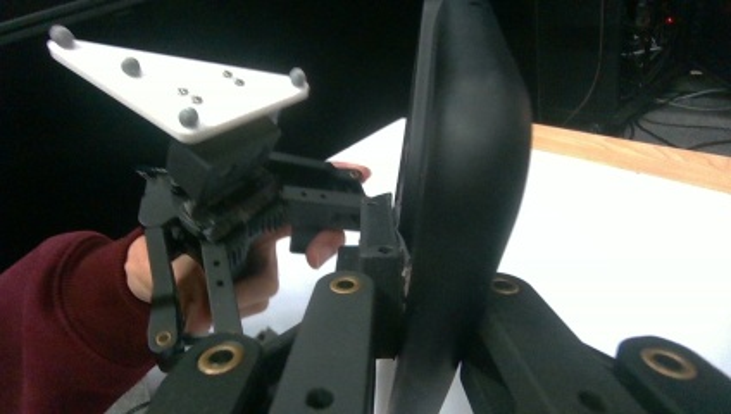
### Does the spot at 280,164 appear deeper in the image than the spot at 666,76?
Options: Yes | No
No

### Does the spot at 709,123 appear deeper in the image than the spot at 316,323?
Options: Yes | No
Yes

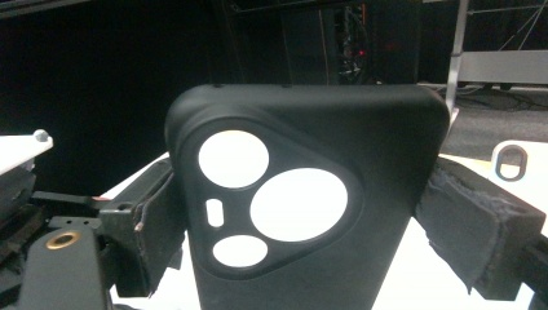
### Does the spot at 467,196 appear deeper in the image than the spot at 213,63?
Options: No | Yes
No

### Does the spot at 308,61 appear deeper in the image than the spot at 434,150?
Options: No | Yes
Yes

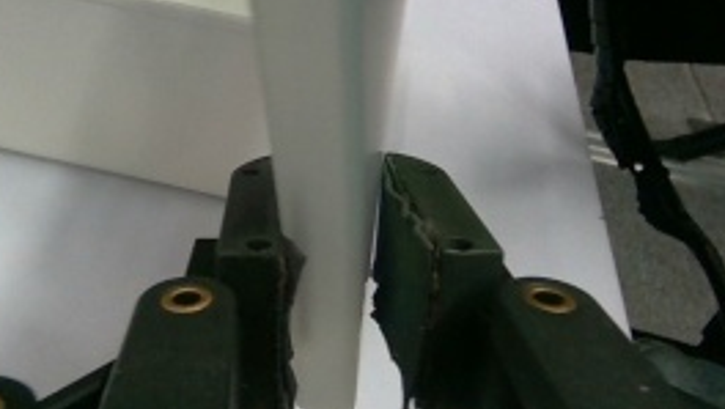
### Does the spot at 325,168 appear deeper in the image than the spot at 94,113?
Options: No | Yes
No

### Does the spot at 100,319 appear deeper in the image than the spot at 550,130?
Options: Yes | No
No

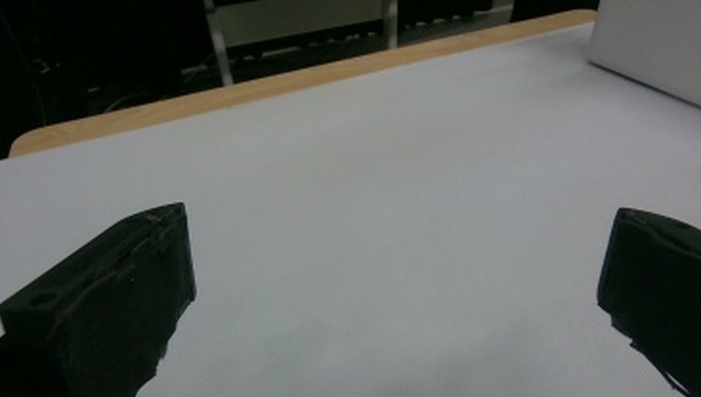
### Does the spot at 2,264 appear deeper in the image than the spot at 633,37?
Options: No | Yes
No

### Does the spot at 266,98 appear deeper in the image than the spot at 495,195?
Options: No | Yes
Yes

